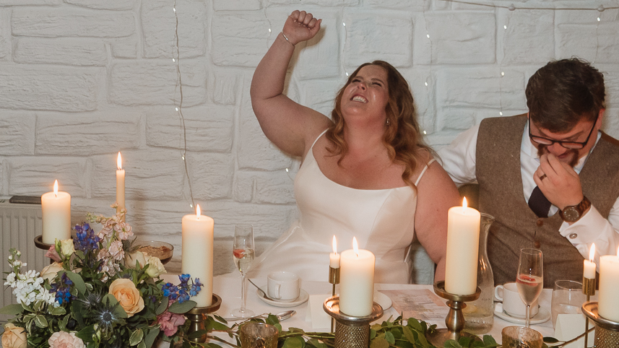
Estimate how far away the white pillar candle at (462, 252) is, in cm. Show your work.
Opposite edges: (464, 197), (460, 295)
Physical size ≈ 19.2 cm
Size in the image = sqrt((464 - 460)^2 + (295 - 197)^2) = 98 px
Focal length ≈ 730 px
Distance = focal length * physical size / size in the image = 730 * 19.2 / 98 = 143.0 cm
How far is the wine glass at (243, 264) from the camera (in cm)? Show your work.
Opposite edges: (244, 225), (244, 318)
Physical size ≈ 22.4 cm
Size in the image = 318 - 225 = 93 px
Distance = focal length * physical size / size in the image = 730 * 22.4 / 93 = 175.8 cm
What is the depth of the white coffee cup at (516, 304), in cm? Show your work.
Opposite edges: (495, 297), (551, 304)
Physical size ≈ 13.2 cm
Size in the image = sqrt((551 - 495)^2 + (304 - 297)^2) = 56 px
Distance = focal length * physical size / size in the image = 730 * 13.2 / 56 = 172.1 cm
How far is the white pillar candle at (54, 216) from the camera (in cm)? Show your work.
Opposite edges: (53, 180), (53, 244)
Physical size ≈ 14.1 cm
Size in the image = 244 - 180 = 64 px
Distance = focal length * physical size / size in the image = 730 * 14.1 / 64 = 160.8 cm
